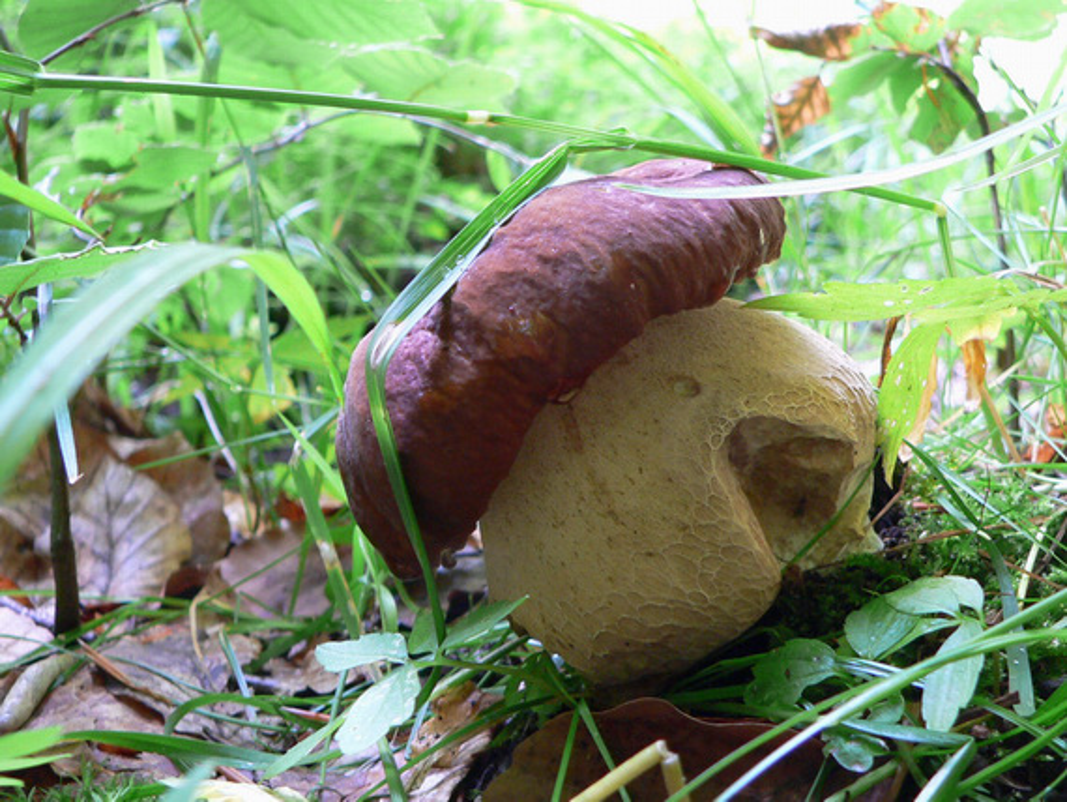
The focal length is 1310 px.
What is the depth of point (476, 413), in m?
0.240
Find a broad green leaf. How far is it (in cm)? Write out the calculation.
Position in the image: (427, 77)
Endpoints: (341, 64), (510, 90)
Span in the image = sqrt((510 - 341)^2 + (90 - 64)^2) = 171 px
Real span ≈ 4.9 cm
Distance from the camera = focal length * real span / span in the image = 1310 * 4.9 / 171 = 37.5 cm
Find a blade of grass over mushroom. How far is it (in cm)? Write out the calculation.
Position in the image: (416, 311)
Endpoints: (438, 641), (555, 150)
Span in the image = sqrt((555 - 438)^2 + (641 - 150)^2) = 505 px
Real span ≈ 9.3 cm
Distance from the camera = focal length * real span / span in the image = 1310 * 9.3 / 505 = 24.1 cm
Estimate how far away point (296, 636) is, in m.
0.341
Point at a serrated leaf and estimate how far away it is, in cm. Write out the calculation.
Position in the image: (908, 392)
Endpoints: (886, 475), (927, 325)
Span in the image = sqrt((927 - 886)^2 + (475 - 325)^2) = 156 px
Real span ≈ 3.1 cm
Distance from the camera = focal length * real span / span in the image = 1310 * 3.1 / 156 = 26.0 cm
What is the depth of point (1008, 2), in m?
0.319
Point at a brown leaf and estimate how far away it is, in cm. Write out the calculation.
Position in the image: (184, 490)
Endpoints: (128, 437), (225, 551)
Span in the image = sqrt((225 - 128)^2 + (551 - 437)^2) = 150 px
Real span ≈ 4.8 cm
Distance from the camera = focal length * real span / span in the image = 1310 * 4.8 / 150 = 41.9 cm
